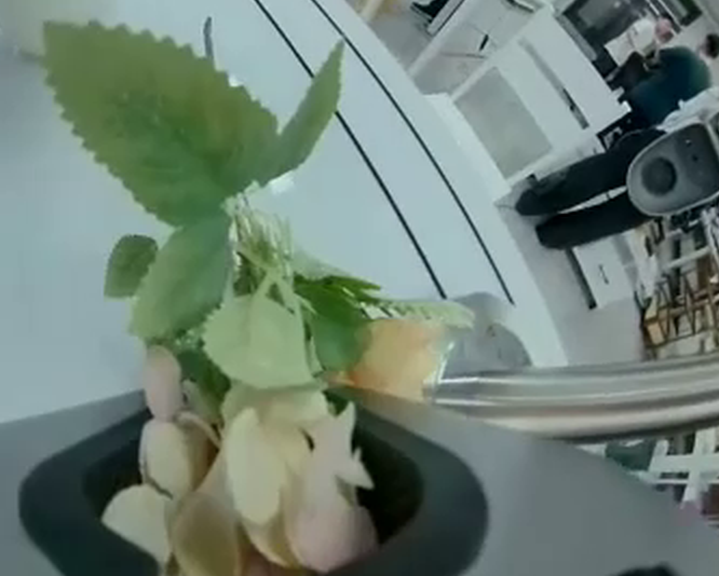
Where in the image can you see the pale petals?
[236,477]

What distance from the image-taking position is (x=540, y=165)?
979 mm

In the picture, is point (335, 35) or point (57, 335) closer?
point (57, 335)

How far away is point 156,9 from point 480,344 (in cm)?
37.3

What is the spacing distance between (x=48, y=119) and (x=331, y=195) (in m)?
0.198

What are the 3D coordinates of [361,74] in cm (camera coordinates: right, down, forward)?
(1.2, -19.4, 26.5)

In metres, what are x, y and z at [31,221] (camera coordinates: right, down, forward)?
(-0.173, -0.029, 0.114)

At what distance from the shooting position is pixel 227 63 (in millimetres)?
196

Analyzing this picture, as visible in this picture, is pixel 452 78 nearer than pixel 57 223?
No

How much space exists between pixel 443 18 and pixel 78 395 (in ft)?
9.666

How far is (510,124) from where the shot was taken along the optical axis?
7.566 ft

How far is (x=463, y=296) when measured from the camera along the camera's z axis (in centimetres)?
24.7

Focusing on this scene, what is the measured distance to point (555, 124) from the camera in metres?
0.884

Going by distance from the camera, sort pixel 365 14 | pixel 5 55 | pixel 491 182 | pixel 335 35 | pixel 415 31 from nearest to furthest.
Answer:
pixel 5 55 < pixel 335 35 < pixel 491 182 < pixel 365 14 < pixel 415 31

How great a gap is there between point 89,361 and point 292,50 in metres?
0.283

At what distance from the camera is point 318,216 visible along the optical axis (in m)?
0.212

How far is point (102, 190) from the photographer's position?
139 mm

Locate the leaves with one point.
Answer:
[184, 143]

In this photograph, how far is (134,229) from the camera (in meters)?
0.148
